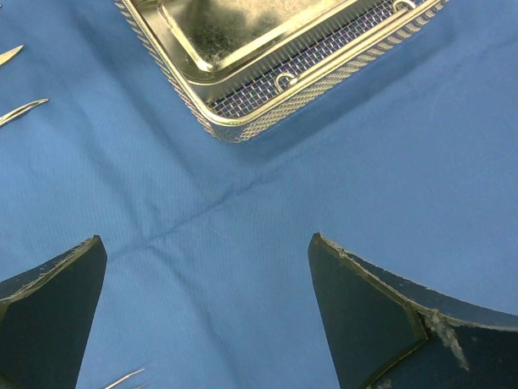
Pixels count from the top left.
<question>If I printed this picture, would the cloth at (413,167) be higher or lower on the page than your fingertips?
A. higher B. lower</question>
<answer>A</answer>
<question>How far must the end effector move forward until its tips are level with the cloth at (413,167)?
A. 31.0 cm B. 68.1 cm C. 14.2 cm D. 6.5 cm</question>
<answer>C</answer>
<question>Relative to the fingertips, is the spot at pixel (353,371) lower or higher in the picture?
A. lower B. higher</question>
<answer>A</answer>
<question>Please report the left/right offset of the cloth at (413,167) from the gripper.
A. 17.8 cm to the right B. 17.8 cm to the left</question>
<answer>A</answer>
